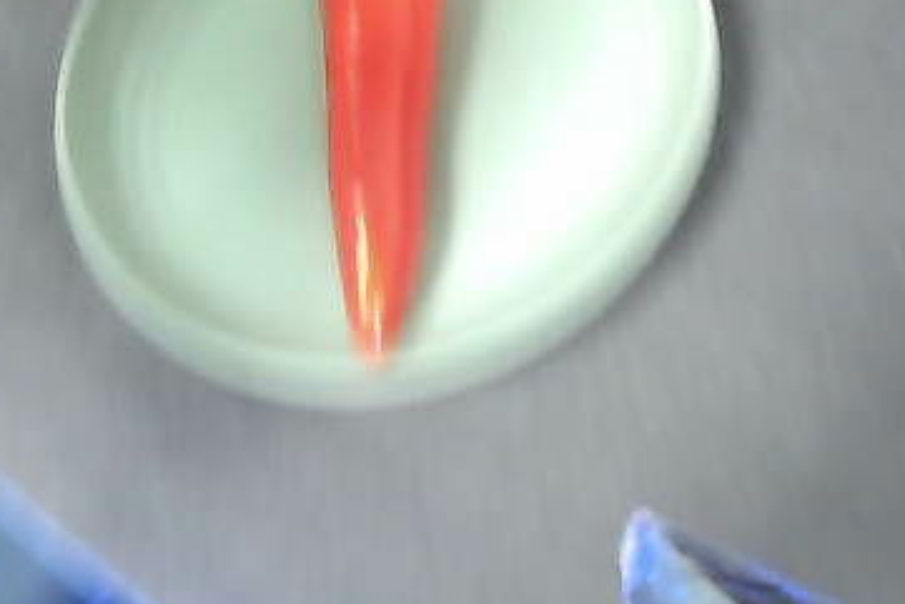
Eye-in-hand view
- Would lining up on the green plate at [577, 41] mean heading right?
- yes
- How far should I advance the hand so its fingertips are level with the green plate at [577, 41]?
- 0.239 m
